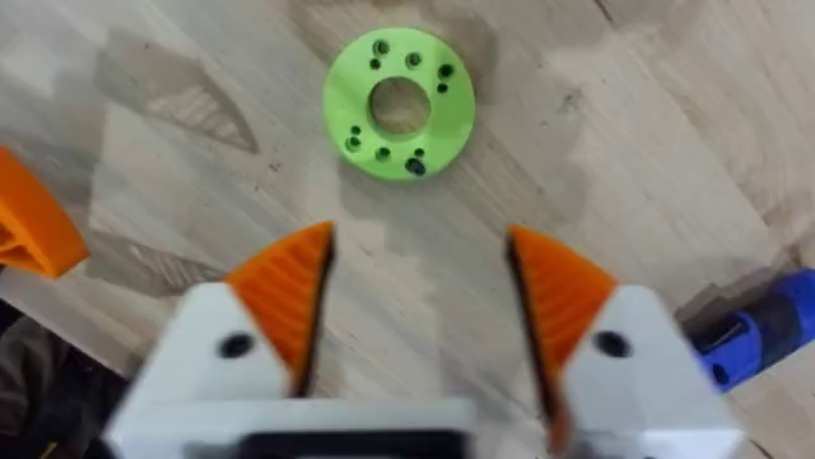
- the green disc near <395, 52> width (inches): 3
